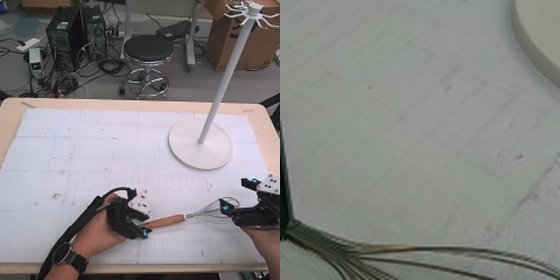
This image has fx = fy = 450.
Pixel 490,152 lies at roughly 21.5 centimetres from the camera.
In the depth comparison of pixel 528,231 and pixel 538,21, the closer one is pixel 528,231.
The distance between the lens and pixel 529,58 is 25.5 centimetres.
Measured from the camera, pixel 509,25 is 27.7 centimetres away.
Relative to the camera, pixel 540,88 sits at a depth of 24.0 centimetres.
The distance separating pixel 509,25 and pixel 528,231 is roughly 14.3 centimetres.
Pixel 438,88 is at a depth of 24.7 centimetres.
